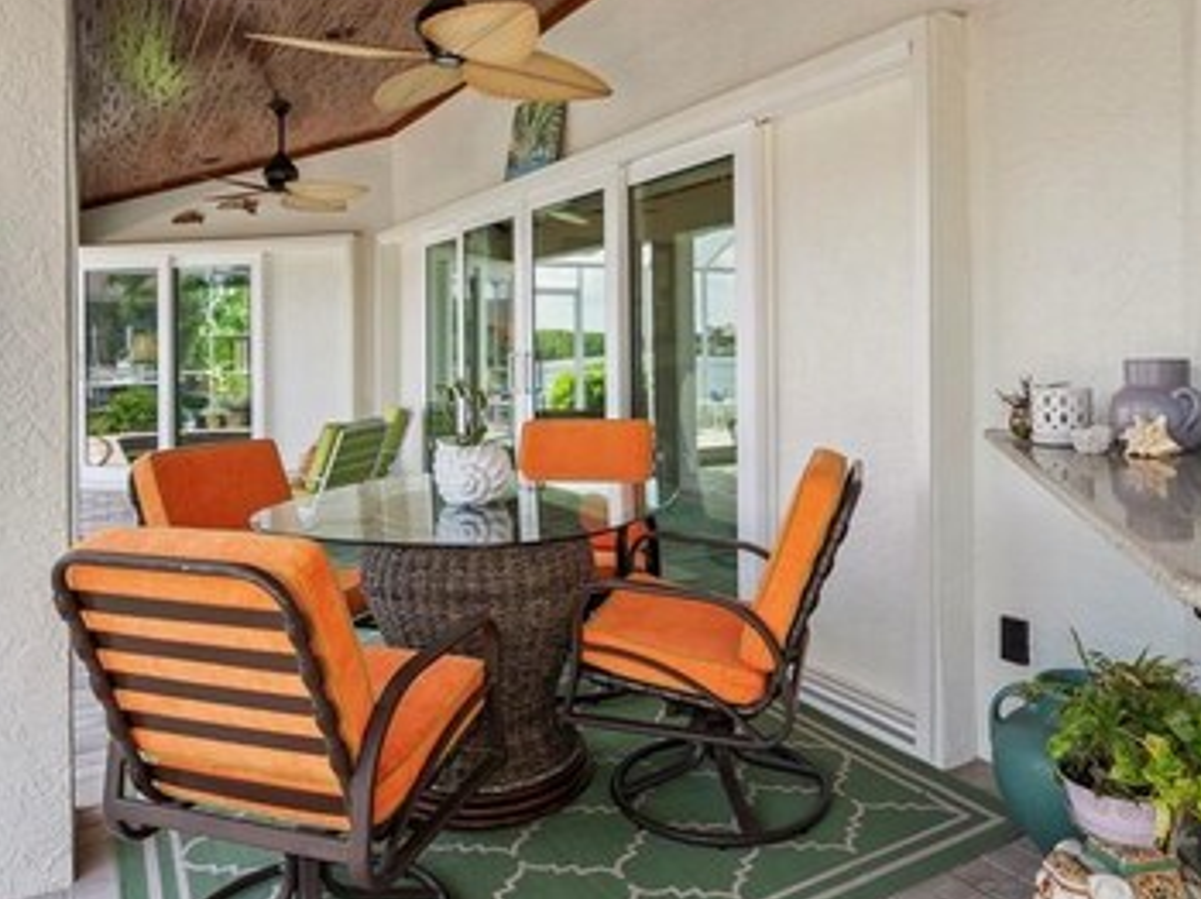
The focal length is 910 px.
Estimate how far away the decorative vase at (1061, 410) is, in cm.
228.7
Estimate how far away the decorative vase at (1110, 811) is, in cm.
183.2
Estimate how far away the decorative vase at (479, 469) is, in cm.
298.7
